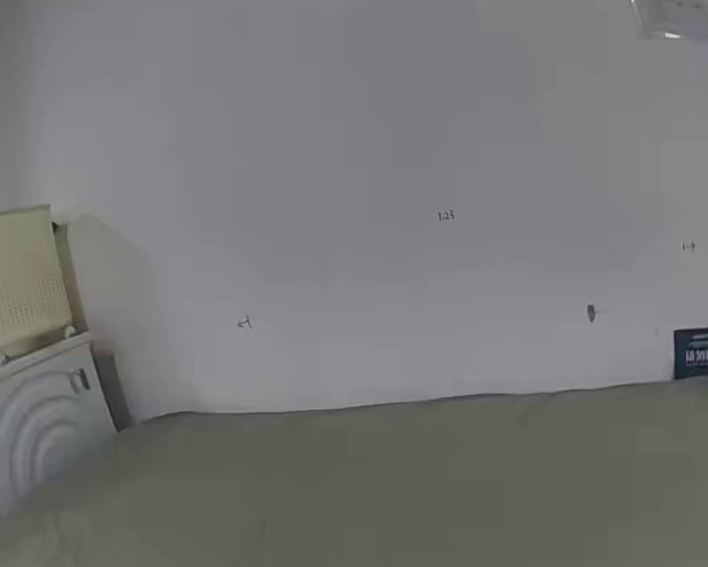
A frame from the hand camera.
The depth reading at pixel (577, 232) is 106 cm.
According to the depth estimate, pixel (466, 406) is 104 cm from the camera.
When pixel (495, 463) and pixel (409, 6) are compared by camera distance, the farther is pixel (409, 6).
